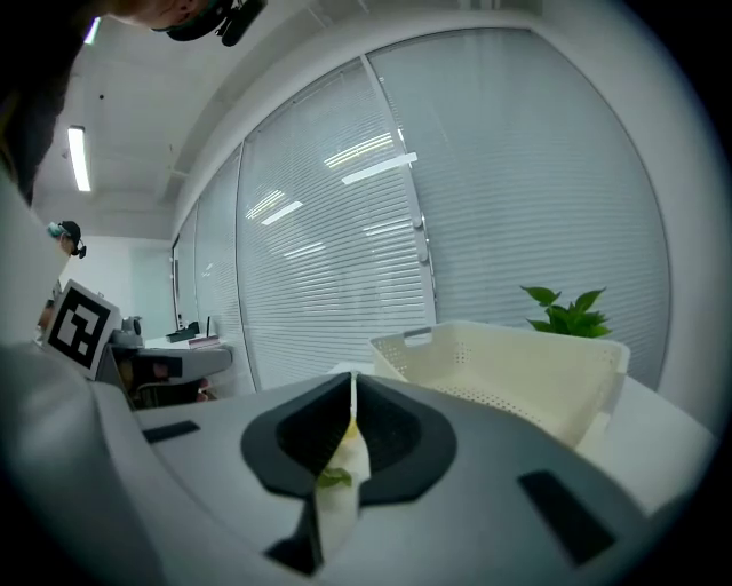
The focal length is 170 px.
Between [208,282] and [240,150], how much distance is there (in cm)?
114.8

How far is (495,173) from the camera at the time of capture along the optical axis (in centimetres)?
38.9

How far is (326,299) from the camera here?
0.675m

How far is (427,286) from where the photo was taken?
1.635 ft

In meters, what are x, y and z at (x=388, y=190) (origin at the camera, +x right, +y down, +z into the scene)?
(0.095, -0.353, 0.544)

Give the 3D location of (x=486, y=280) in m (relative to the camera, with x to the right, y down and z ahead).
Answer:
(0.364, -0.033, 0.434)

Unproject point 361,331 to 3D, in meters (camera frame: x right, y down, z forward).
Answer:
(0.004, 0.141, 0.614)

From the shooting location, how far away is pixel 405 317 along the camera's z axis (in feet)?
1.787

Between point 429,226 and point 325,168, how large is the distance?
519mm

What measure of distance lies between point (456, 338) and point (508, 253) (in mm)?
293

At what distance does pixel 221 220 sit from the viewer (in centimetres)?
108.5

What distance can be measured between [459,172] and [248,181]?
1221 mm

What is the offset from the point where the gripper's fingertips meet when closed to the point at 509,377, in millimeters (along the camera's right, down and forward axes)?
(292, 109, 144)

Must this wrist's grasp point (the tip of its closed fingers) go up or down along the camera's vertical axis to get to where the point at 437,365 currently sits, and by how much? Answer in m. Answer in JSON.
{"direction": "down", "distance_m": 0.124}

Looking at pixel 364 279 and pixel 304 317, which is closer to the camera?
pixel 364 279

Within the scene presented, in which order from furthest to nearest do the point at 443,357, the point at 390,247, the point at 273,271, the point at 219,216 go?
the point at 219,216
the point at 273,271
the point at 390,247
the point at 443,357

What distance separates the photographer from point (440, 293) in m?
0.493

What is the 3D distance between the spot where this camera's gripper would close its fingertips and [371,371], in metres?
0.441

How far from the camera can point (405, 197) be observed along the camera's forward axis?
0.521 m

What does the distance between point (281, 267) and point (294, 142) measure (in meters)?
0.703

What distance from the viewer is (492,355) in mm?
294

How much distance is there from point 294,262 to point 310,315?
0.812 feet

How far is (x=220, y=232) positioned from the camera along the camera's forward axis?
108.7 cm

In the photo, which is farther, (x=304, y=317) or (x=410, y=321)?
(x=304, y=317)

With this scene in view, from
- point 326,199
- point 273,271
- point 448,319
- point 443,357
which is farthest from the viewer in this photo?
point 273,271

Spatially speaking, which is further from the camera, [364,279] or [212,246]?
[212,246]

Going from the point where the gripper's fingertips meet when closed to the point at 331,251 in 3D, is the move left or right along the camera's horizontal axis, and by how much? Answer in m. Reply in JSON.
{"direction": "left", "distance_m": 0.108}
